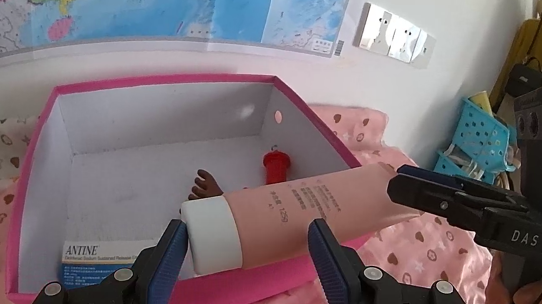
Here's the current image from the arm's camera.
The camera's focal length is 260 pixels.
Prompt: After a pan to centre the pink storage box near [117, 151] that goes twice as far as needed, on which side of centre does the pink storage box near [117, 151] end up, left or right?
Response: Right.

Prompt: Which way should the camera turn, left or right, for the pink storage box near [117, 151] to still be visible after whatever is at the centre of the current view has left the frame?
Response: Left.

